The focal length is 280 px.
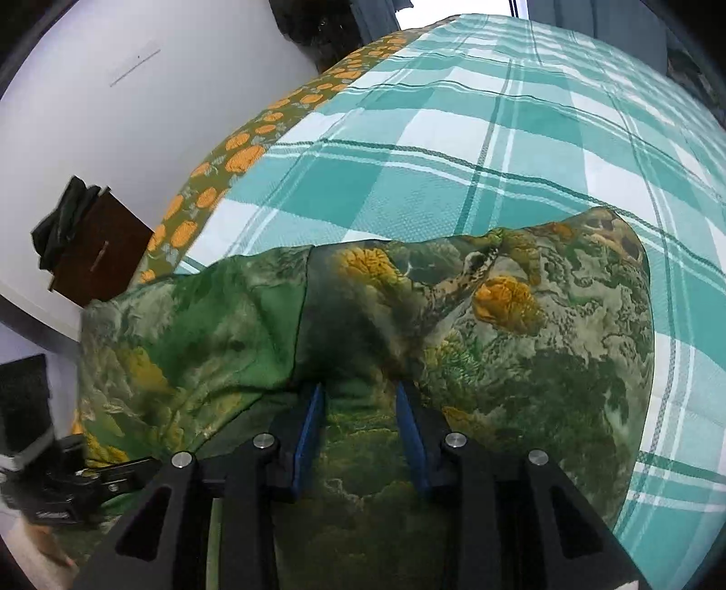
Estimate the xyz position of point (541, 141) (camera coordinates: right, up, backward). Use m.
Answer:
(0.167, 0.155, -0.179)

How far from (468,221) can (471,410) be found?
0.389 feet

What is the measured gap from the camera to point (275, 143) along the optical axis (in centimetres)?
28.5

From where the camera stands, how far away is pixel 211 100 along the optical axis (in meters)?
1.099

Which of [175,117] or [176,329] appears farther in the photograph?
[175,117]

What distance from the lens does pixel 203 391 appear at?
12.3cm

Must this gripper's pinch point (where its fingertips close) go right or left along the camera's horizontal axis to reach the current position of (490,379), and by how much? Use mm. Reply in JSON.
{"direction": "right", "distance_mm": 54}

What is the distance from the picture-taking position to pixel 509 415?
97mm

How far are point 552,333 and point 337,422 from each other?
0.102 m

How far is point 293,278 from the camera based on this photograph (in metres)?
0.119

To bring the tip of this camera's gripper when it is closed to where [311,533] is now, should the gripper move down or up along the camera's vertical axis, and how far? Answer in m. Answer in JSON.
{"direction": "down", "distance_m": 0.043}

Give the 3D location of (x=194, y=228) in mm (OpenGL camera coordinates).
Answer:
(-176, 88, -253)

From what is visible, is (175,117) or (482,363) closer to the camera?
(482,363)

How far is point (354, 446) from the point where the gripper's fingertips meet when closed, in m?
0.033

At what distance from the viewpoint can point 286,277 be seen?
120 mm

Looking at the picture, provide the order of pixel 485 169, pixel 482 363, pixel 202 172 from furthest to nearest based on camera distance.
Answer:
1. pixel 202 172
2. pixel 485 169
3. pixel 482 363

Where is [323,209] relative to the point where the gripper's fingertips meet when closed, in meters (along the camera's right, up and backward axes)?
(-0.028, 0.115, -0.076)

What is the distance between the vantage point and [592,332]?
9.2 cm

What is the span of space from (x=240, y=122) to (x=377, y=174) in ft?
5.703

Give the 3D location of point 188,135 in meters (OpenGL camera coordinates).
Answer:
(-0.951, 0.985, -1.118)

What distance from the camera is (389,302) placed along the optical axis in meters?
0.120

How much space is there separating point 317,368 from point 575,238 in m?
0.151

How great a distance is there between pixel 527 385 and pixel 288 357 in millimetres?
103

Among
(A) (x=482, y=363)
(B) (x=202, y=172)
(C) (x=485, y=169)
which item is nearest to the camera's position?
(A) (x=482, y=363)

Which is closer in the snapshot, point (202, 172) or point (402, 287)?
point (402, 287)

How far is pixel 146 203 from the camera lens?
1.097 meters

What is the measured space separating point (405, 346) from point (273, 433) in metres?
0.067
